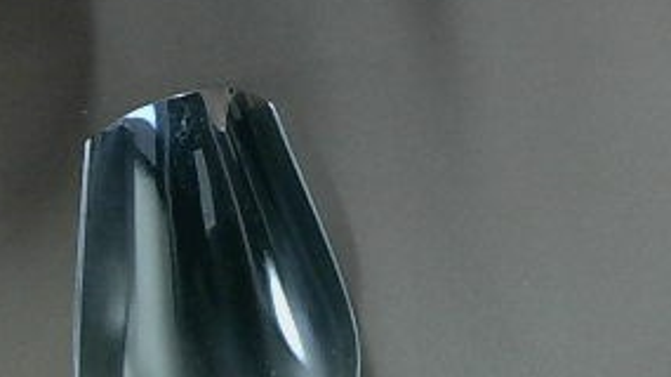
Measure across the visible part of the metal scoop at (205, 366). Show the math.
True span ≈ 9.8 cm
Edges: (76, 366), (361, 366)
Span in the image = 361 − 76 = 285 px
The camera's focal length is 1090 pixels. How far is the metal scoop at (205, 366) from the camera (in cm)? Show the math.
Depth = focal length × true span / span in the image = 1090 × 9.8 / 285 = 37.5 cm
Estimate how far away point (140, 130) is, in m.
0.395
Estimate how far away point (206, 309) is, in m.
0.380
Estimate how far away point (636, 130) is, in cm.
40.4
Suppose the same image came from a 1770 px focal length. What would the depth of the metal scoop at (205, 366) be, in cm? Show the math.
Depth = focal length × true span / span in the image = 1770 × 9.8 / 285 = 60.9 cm
